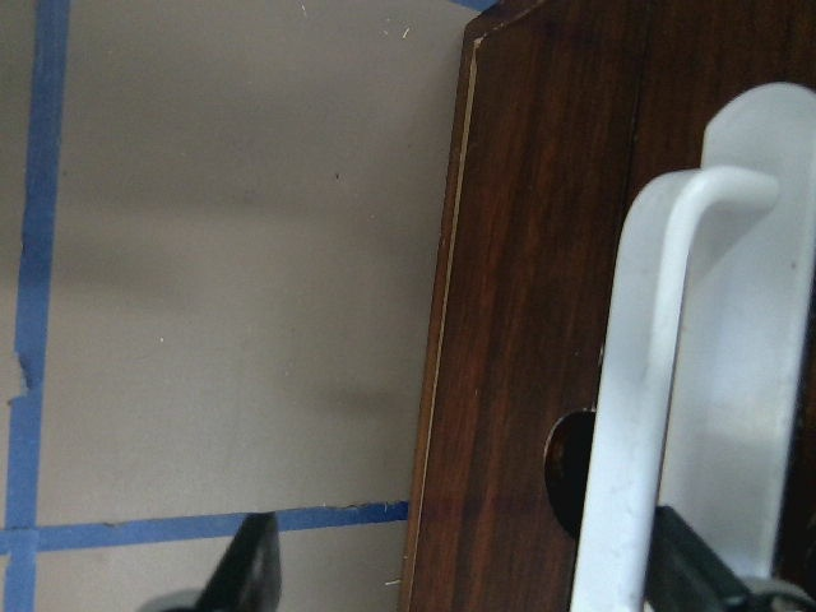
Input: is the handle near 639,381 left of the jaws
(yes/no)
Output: no
